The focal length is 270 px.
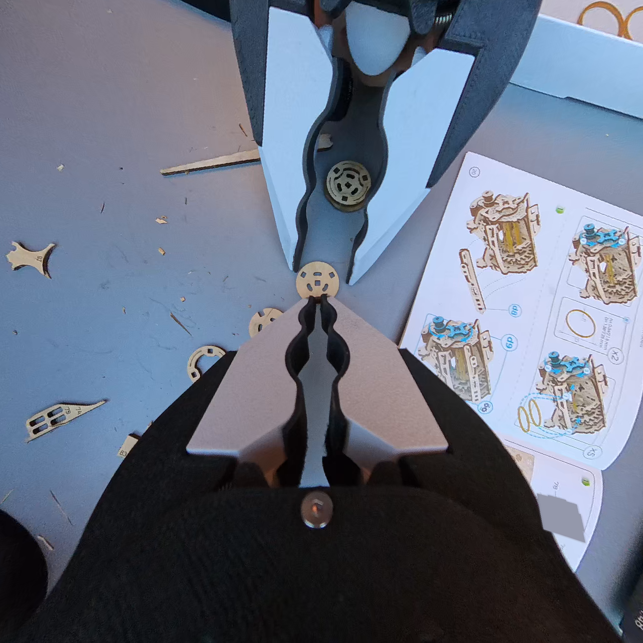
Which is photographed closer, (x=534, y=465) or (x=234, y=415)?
(x=234, y=415)

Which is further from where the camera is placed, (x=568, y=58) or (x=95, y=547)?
(x=568, y=58)

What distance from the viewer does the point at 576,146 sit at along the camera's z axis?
16.6 centimetres

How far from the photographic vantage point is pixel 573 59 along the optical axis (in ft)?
0.479

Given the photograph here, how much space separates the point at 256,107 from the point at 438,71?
0.220 ft

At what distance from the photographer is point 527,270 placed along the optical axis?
16.4 centimetres

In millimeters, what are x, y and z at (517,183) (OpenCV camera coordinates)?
(120, -84, 165)

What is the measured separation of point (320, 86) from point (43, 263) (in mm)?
183

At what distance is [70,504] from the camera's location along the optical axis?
0.160 metres

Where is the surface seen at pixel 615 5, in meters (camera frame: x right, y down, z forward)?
(0.181, -0.195, 0.166)

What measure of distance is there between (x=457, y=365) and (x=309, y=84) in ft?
0.503

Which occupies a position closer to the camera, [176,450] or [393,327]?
[176,450]

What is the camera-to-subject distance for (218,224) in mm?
164

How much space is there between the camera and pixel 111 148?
0.164m

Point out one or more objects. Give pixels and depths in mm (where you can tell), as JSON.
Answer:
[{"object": "light wooden disc", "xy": [317, 284], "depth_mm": 163}, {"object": "darker stacked wooden wheel", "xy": [348, 185], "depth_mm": 162}, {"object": "open instruction booklet", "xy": [521, 313], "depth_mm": 162}, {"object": "wooden ring", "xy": [203, 362]}, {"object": "slotted disc", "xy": [264, 320]}, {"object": "white box", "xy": [574, 76], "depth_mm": 153}]

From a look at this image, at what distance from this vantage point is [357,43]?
108 mm

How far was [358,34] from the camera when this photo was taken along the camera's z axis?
0.105 m

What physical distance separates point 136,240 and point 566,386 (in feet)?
0.885
